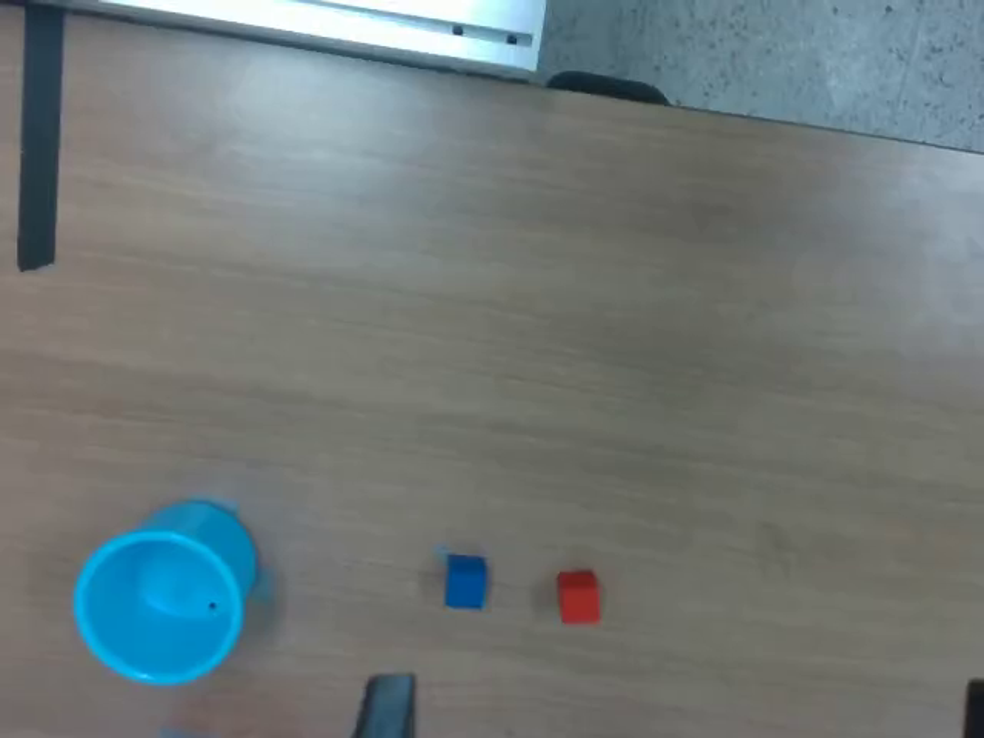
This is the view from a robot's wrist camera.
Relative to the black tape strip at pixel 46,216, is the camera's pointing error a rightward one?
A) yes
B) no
A) yes
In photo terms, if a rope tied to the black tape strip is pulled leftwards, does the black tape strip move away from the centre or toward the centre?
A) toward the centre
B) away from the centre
B) away from the centre
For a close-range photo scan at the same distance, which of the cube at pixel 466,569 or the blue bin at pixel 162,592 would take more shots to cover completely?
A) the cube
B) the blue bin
B) the blue bin
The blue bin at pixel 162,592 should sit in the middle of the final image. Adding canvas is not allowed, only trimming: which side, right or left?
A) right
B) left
A) right
